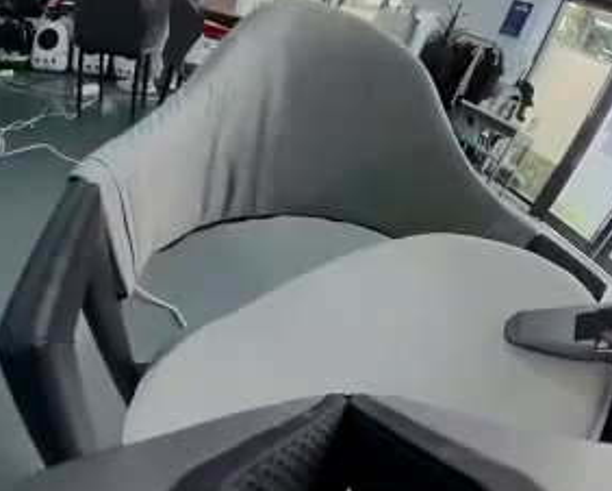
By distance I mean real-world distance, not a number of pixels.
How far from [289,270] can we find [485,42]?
3669mm

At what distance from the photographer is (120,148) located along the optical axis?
0.647ft

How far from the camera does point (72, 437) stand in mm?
108

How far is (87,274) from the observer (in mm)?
151

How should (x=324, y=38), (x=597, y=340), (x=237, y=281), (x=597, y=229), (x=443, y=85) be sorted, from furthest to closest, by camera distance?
(x=443, y=85) → (x=597, y=229) → (x=237, y=281) → (x=324, y=38) → (x=597, y=340)

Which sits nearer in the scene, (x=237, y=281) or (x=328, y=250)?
(x=237, y=281)

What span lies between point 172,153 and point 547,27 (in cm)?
437.1

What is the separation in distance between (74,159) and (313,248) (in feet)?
3.712

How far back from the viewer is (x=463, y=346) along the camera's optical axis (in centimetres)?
22.0

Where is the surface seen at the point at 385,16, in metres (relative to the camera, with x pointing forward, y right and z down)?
(4.014, 1.069, -3.290)

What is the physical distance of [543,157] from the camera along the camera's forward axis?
295.8 centimetres

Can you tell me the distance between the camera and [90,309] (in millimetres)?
196

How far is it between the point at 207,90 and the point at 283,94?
10.0 centimetres

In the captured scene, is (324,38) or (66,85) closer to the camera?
(324,38)

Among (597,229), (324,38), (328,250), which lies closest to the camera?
(324,38)

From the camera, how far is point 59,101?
1744 mm

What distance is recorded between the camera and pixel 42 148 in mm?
1282

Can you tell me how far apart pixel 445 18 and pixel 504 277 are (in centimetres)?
403.5

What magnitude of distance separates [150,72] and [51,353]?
9.167 ft

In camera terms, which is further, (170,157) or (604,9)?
(604,9)

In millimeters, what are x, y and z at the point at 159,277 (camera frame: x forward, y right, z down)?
(947, -437, 94)

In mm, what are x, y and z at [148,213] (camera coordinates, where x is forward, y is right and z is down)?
(239, -119, -23)

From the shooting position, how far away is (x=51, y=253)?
122mm
